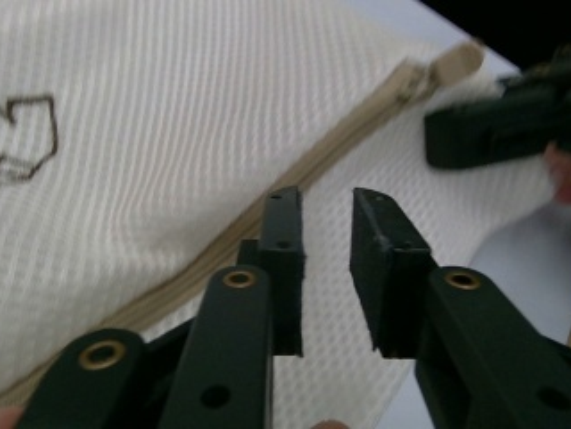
> Guess how far point (470,134) is from the lens. Report lengths in meters. A rough figure will do. Format: JSON
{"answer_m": 0.13}
> What's the distance from my viewpoint to the zipper at pixel (329,149)? Report lengths in meters. A rough figure will do. Format: JSON
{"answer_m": 0.15}
> What distance is point (81,324) from the camera at? Report lengths in meters. A rough figure will do. Format: JSON
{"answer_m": 0.10}
> Need depth of point (245,304) from the camera. Report lengths in meters. A rough figure will do. Format: JSON
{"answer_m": 0.06}
> What distance is point (248,161) from the camera at? Report lengths in meters. A rough figure will do. Format: JSON
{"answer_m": 0.15}
> What's nearer the camera in this picture, point (202,127) or point (366,358)? Format: JSON
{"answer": "point (366,358)"}
> does the camera sit more than 0.08 meters from point (234,90)
Format: JSON
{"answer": true}
> What's the as-the-crow-flies distance from point (470,134) to the zipper at pixel (329,149)? Report lengths in meters. A rough figure will do. Format: JSON
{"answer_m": 0.05}
